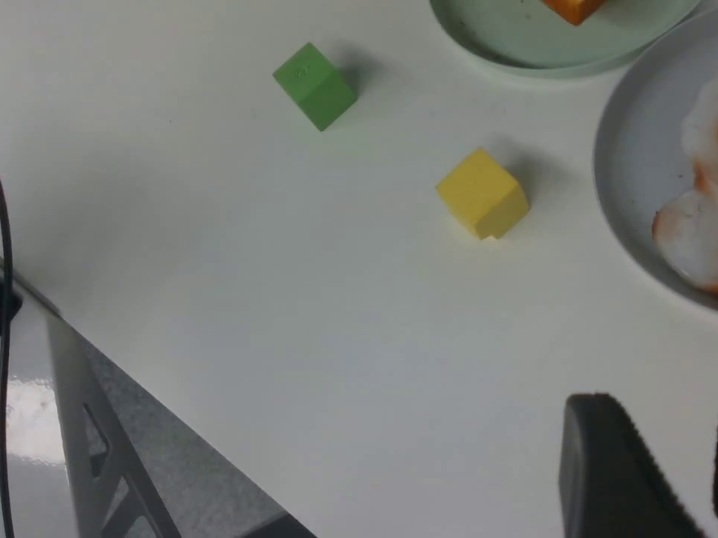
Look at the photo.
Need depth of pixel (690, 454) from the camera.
31.6 cm
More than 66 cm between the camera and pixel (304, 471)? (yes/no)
no
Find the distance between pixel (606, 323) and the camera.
35.3 cm
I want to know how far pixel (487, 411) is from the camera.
36.2 cm
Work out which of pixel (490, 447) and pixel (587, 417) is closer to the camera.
pixel (587, 417)
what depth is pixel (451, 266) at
40.0 cm
